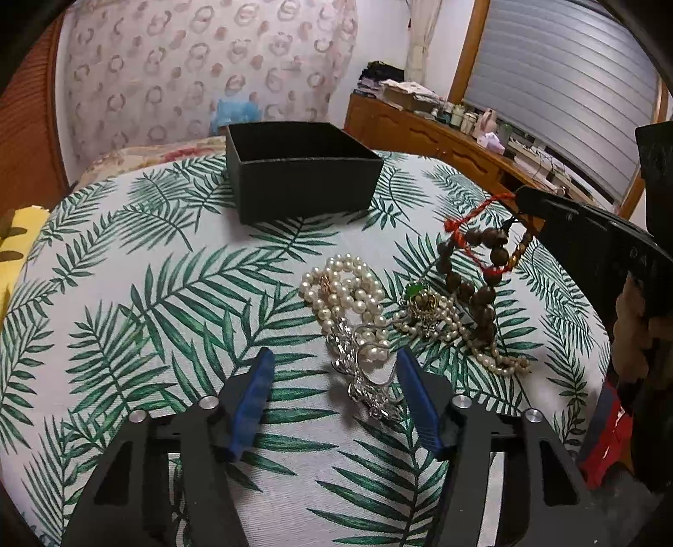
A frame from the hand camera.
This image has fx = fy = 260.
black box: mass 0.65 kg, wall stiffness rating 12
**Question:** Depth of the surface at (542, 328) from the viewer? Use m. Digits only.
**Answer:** 0.190

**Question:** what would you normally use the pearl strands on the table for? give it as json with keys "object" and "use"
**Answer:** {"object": "pearl strands", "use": "worn as jewelry"}

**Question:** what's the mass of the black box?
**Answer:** the black box has a mass of 0.65 kg.

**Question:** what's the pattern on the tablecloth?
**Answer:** green palm leaves on white

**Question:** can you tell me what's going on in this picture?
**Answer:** a gripper with two blue-tipped fingers is over a leaf-print tablecloth with a pile of pearl jewelry and an open black box on it, while another dark gripper at the right holds a brown beaded bracelet with red cord.

